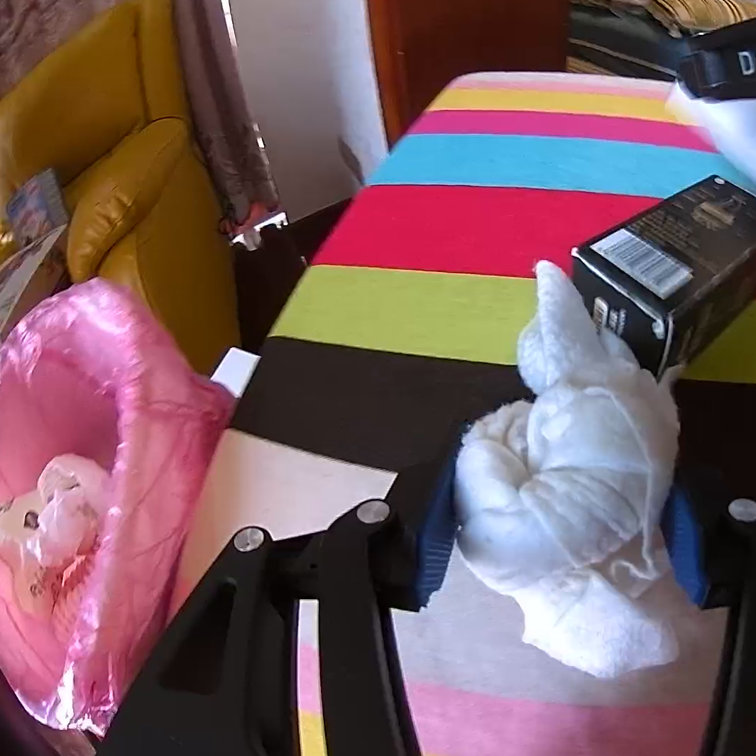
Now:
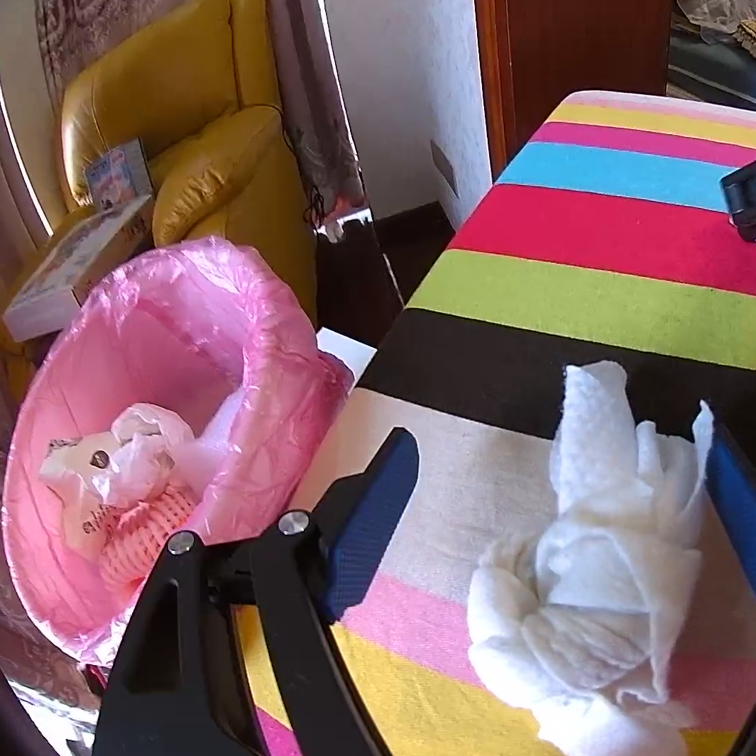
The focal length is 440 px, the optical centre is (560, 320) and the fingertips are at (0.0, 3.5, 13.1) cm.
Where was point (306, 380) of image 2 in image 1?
[178, 426]
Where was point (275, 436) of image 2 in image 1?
[153, 490]
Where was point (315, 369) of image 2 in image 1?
[188, 413]
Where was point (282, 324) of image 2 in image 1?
[147, 371]
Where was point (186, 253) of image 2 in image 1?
[74, 299]
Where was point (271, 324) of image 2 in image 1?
[137, 373]
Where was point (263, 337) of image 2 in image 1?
[130, 389]
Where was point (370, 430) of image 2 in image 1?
[239, 476]
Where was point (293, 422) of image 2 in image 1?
[174, 471]
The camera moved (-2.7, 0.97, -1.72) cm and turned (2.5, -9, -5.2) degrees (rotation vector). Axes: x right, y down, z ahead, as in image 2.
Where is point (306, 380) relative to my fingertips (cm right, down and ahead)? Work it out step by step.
In image 1: (178, 426)
Lens distortion: too large to triangulate
Estimated depth ≈ 14.8 cm
Right of the camera ≈ -9.8 cm
Down from the camera ≈ 2.3 cm
Offset = (right, down, depth) − fingertips = (-9.8, 2.3, 14.8) − (0.0, 3.5, 13.1) = (-9.8, -1.2, 1.7) cm
Would closing now pinch that exact spot? no
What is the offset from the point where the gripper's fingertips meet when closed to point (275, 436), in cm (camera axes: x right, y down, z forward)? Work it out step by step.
In image 1: (153, 490)
Lens distortion: too large to triangulate
Estimated depth ≈ 12.0 cm
Right of the camera ≈ -9.5 cm
Down from the camera ≈ 3.9 cm
Offset = (right, down, depth) − fingertips = (-9.5, 3.9, 12.0) − (0.0, 3.5, 13.1) = (-9.5, 0.4, -1.1) cm
Would closing now pinch that exact spot? no
